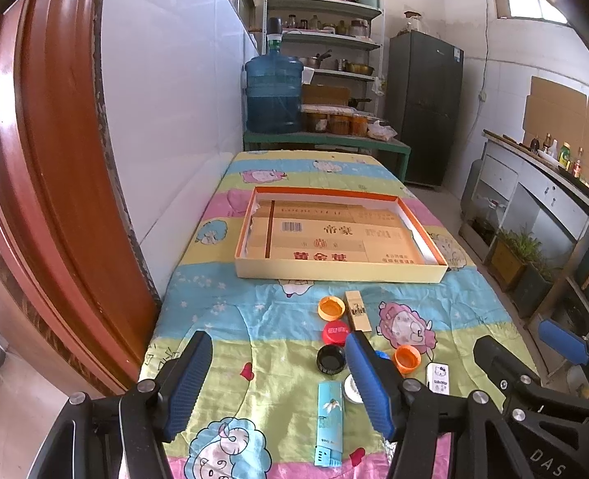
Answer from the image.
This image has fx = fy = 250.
Q1. How far is the surface at (459,237) from where the picture was taken?
A1. ~148.4 cm.

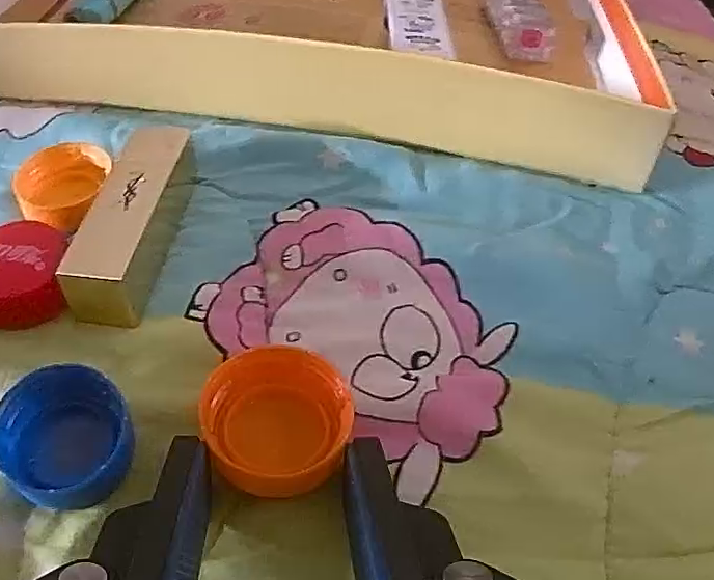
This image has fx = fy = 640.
Q2. How far is the orange cap at (275,420) from where the picture was taken?
A2. ~12.8 cm.

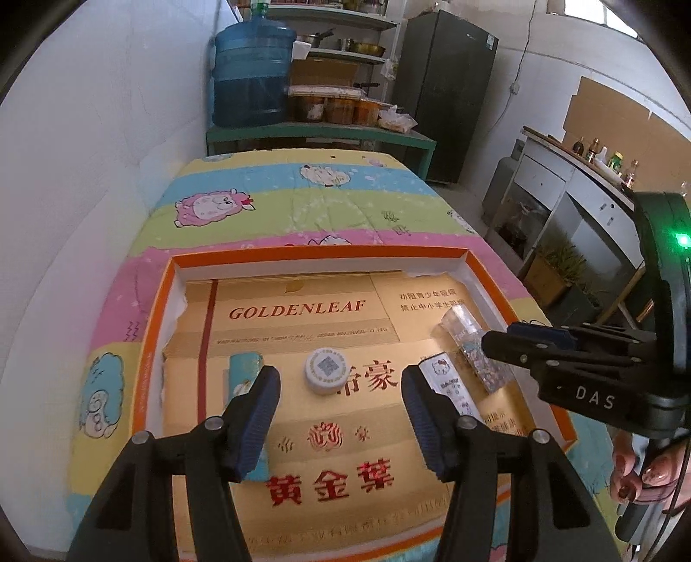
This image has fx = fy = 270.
Q3. How far is the cartoon cat at (449,385) from where the picture was taken?
A3. ~17.2 cm.

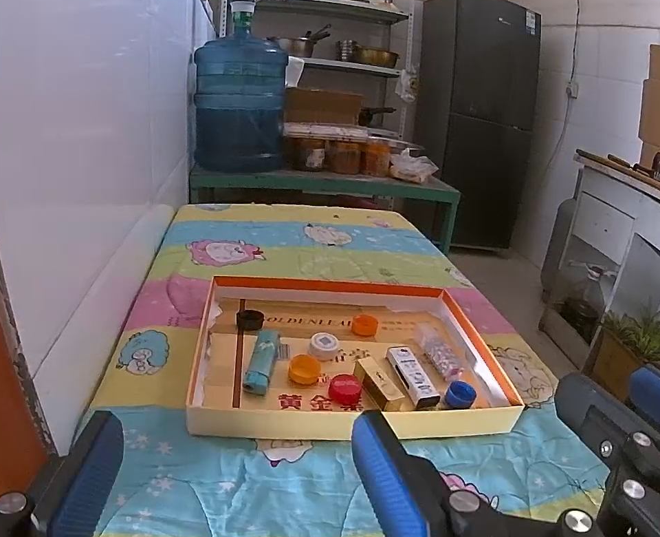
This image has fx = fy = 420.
Q4. How far is the black cap at (249,318) from where the picture was taken?
A4. ~45.9 cm.

